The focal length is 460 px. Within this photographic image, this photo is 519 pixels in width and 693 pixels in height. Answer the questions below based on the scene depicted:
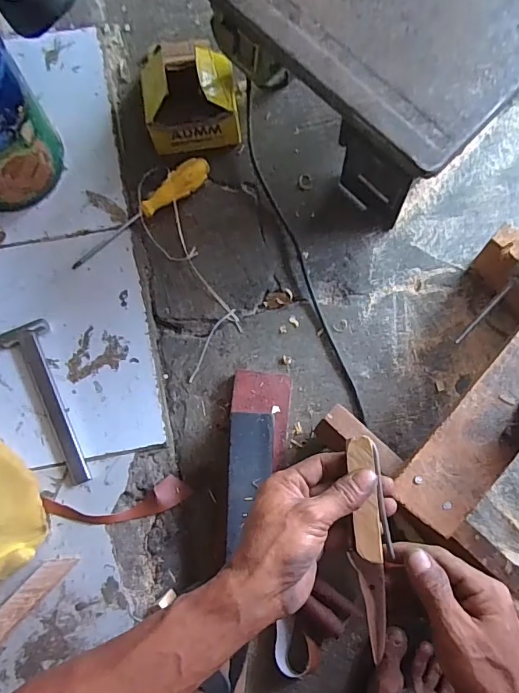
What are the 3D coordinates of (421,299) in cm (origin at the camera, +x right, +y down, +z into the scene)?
(21.6, -5.1, 62.3)

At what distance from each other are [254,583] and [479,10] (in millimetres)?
493

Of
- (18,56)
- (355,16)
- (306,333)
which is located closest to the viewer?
(355,16)

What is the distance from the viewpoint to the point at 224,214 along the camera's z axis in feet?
2.208

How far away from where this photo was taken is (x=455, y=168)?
67.7cm

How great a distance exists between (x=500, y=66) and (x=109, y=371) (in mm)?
499

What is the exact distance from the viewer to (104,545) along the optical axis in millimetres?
526

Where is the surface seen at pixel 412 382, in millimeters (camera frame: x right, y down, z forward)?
(200, 54, 589)

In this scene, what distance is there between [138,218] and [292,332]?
25.5 centimetres

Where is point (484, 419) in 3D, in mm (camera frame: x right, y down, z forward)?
(233, 79, 456)

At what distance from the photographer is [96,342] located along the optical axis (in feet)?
2.011

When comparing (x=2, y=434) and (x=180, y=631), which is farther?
(x=2, y=434)

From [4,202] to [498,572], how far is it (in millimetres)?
740

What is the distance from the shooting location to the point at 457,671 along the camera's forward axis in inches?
10.44

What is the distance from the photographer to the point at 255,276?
0.648 meters

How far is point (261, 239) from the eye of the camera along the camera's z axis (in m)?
0.662

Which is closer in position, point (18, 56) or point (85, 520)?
point (85, 520)

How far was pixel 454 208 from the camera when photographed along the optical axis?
661 millimetres

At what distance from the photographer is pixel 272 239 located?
66.1 centimetres

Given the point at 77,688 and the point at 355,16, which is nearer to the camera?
the point at 77,688

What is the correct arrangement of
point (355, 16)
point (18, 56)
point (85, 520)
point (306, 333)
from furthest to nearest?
point (18, 56) > point (306, 333) > point (85, 520) > point (355, 16)

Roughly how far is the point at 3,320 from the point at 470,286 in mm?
610

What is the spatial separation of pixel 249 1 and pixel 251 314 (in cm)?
30.0
